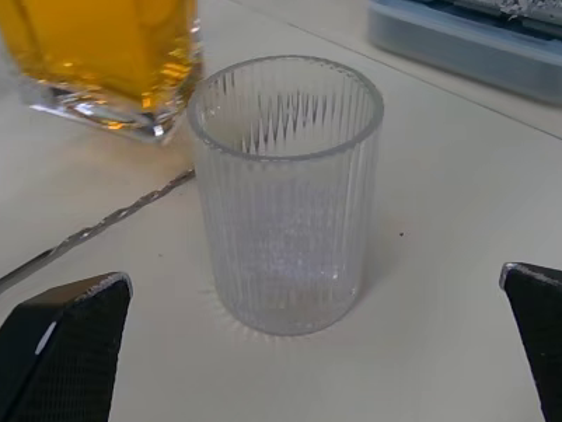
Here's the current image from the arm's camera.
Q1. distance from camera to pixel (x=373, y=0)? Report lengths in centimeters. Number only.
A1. 39.8

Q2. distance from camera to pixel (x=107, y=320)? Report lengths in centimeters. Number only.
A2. 8.9

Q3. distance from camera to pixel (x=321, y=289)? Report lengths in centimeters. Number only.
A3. 21.4

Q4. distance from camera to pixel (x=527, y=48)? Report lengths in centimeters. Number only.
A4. 34.2

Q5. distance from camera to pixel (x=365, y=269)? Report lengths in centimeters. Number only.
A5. 25.9

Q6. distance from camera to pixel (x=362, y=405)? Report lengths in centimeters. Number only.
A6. 20.8

